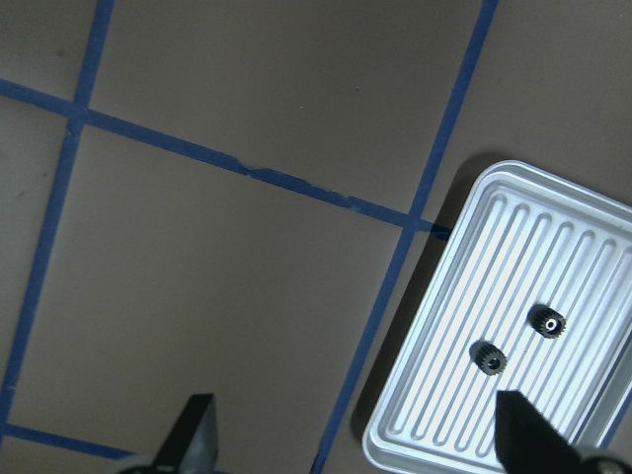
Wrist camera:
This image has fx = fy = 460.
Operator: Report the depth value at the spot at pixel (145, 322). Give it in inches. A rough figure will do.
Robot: 13
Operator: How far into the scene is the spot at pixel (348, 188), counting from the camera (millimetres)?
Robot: 323
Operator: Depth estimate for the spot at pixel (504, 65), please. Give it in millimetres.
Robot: 316
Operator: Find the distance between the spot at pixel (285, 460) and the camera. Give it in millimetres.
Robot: 363
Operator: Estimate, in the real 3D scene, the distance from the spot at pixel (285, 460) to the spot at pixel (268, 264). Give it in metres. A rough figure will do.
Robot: 0.16
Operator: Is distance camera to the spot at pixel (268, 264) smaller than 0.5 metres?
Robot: yes
